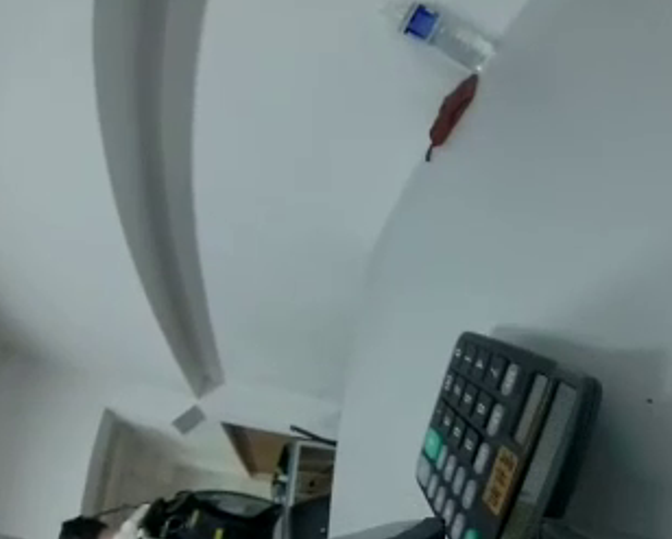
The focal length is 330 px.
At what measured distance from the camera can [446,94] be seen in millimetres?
677

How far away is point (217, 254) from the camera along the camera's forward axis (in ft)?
3.866

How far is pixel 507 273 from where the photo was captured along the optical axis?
24.7 cm

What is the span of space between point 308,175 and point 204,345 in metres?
1.116

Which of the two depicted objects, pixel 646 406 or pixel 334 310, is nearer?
pixel 646 406

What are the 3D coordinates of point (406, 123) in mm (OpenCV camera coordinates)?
(139, -334, 749)

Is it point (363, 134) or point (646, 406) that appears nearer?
point (646, 406)

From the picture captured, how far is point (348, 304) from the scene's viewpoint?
1276mm

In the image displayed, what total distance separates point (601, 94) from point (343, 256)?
922 mm

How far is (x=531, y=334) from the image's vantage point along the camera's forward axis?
18.6cm

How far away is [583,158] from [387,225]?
73.0cm

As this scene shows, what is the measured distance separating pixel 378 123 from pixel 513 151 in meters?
0.496

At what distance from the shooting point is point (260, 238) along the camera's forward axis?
1.101 meters

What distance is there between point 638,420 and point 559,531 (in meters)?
0.068

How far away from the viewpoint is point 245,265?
3.933 ft

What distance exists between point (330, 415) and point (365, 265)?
1249mm

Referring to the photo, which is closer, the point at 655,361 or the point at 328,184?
the point at 655,361

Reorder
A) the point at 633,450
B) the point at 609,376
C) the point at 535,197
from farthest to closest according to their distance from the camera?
the point at 535,197, the point at 609,376, the point at 633,450

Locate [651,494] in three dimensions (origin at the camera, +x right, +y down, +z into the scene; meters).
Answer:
(0.112, 0.081, 0.064)

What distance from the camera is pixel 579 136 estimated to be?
8.25 inches

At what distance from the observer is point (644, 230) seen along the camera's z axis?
0.390 ft

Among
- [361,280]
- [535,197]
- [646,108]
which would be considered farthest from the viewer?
[361,280]

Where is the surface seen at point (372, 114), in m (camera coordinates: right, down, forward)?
(0.062, -0.345, 0.754)
